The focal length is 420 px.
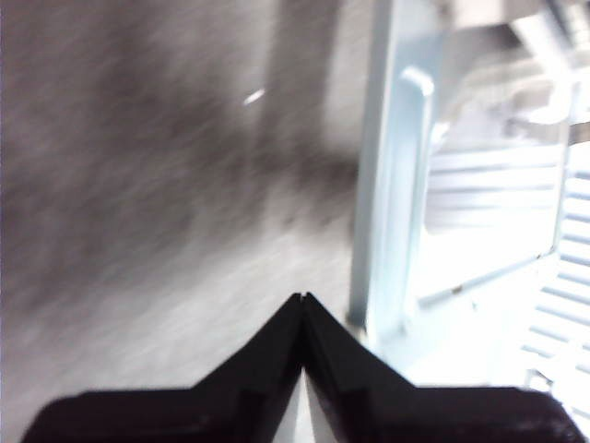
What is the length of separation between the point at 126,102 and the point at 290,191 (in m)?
0.073

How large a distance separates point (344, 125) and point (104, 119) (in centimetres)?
10.4

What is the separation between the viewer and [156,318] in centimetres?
13.2

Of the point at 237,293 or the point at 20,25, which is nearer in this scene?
the point at 20,25

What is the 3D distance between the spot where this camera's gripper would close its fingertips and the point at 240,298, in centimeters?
4.3

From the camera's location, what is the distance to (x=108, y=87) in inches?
4.12

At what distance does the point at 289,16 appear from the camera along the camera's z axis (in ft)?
0.472

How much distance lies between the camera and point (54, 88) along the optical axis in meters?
0.096

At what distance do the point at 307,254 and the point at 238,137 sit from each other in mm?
67

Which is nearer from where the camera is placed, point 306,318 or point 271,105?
point 306,318

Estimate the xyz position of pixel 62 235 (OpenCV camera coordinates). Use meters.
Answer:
(-0.060, 0.003, 0.105)

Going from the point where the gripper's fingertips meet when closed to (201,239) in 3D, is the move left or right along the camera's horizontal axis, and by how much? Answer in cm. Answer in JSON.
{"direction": "left", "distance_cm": 3.4}

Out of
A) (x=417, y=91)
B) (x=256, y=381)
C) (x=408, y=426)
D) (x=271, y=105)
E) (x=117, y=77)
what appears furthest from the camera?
(x=417, y=91)

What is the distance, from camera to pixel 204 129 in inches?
5.08

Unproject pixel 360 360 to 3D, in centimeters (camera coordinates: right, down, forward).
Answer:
(1.2, 2.9, 8.8)

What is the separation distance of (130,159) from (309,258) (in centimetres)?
9.4

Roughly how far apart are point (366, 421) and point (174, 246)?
0.307 feet

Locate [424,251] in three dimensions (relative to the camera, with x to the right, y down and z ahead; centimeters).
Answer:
(7.5, 1.8, 25.5)

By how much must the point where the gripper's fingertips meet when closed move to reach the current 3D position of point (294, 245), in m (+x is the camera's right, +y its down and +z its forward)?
(-0.004, -0.020, 0.054)

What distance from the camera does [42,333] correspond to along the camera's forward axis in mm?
107

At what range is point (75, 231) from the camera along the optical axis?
4.21 inches

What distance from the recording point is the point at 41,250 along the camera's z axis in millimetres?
102

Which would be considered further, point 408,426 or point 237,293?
point 237,293

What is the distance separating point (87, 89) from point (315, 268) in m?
0.120

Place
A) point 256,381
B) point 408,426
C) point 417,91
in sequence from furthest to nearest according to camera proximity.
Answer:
point 417,91 → point 256,381 → point 408,426

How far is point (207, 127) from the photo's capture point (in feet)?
0.426

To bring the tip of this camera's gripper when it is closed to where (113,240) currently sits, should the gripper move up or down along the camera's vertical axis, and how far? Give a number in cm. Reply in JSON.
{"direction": "up", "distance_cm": 2.5}
